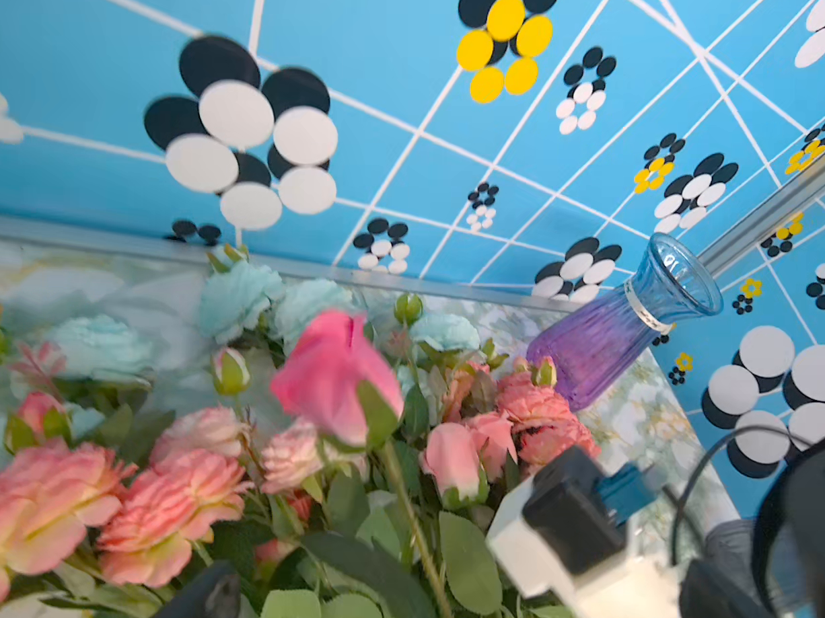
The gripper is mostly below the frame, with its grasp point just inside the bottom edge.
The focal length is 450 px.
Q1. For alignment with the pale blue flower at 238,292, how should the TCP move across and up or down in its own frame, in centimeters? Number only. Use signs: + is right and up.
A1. -17.4, -5.4

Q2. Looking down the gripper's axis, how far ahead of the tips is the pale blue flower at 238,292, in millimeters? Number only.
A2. 280

